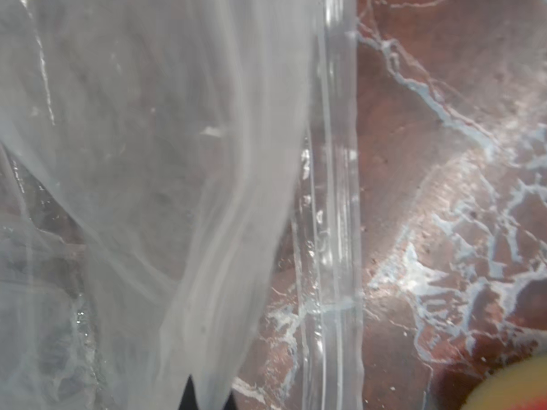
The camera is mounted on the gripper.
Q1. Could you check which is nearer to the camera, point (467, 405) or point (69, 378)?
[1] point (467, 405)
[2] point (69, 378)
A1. [1] point (467, 405)

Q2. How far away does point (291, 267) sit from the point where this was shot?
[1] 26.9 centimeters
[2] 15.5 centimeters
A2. [2] 15.5 centimeters

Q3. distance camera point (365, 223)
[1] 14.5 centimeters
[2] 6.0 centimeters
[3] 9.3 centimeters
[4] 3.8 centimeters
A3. [1] 14.5 centimeters

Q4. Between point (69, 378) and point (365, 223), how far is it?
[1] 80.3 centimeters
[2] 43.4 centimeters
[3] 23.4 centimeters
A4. [3] 23.4 centimeters

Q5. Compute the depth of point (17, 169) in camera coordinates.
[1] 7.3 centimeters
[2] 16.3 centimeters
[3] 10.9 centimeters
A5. [2] 16.3 centimeters

